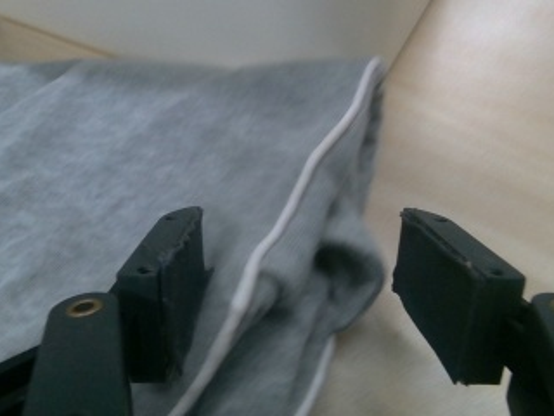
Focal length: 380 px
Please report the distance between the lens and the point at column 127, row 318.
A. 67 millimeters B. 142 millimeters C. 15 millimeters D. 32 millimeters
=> A
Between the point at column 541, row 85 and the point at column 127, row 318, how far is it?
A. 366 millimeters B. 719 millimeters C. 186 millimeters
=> C
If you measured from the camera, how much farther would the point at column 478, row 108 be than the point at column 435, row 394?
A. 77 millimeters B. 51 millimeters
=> B
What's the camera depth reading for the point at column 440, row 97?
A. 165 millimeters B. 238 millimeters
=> A
